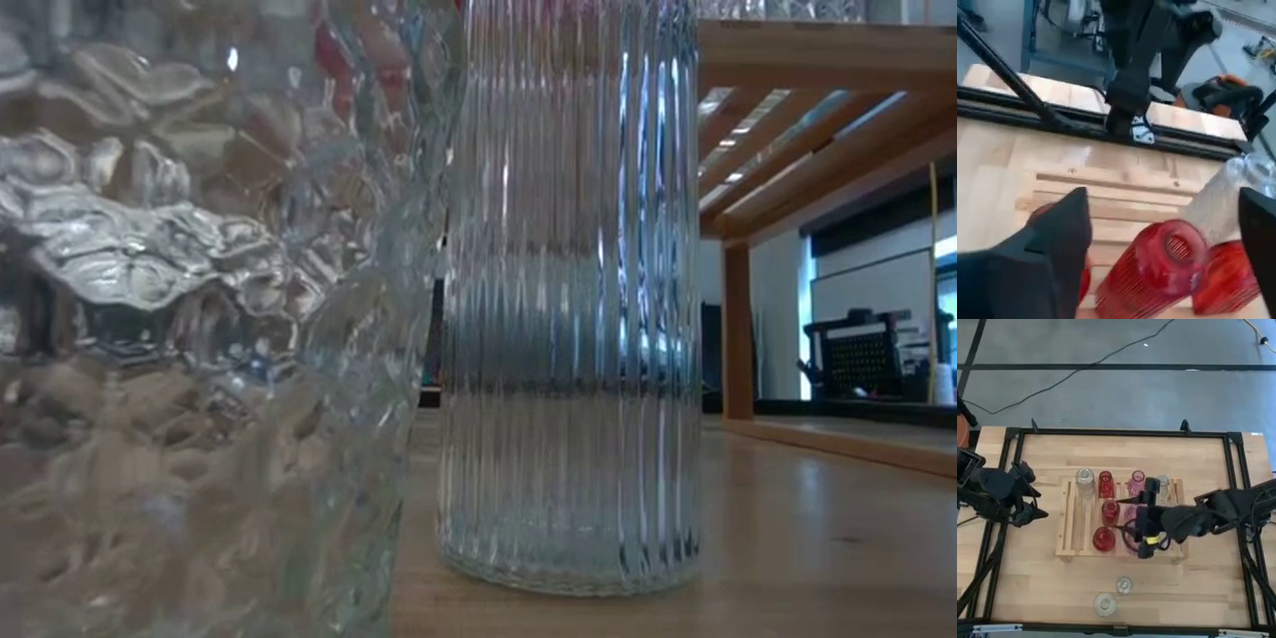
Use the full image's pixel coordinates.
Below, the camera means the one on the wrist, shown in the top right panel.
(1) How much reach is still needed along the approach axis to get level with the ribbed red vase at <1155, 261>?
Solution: 5.3 cm
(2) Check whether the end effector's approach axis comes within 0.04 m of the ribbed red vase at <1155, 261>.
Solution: no
